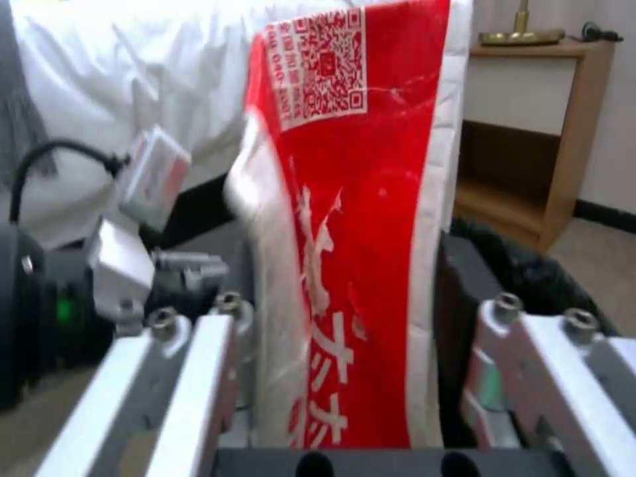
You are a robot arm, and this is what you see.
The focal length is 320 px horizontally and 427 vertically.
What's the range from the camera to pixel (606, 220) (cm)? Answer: In camera coordinates, pixel (606, 220) has a depth of 108.5 cm.
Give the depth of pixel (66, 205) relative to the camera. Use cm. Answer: Along the camera's viewing axis, pixel (66, 205) is 51.4 cm out.
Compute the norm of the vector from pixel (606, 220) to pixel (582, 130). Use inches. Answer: In the real scene, pixel (606, 220) and pixel (582, 130) are separated by 11.6 in, point to point.
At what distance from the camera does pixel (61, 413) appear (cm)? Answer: Measured from the camera, pixel (61, 413) is 65.1 cm away.
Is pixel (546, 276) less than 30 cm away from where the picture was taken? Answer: Yep.
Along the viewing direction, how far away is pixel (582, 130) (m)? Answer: In this image, the depth of pixel (582, 130) is roughly 0.961 m.
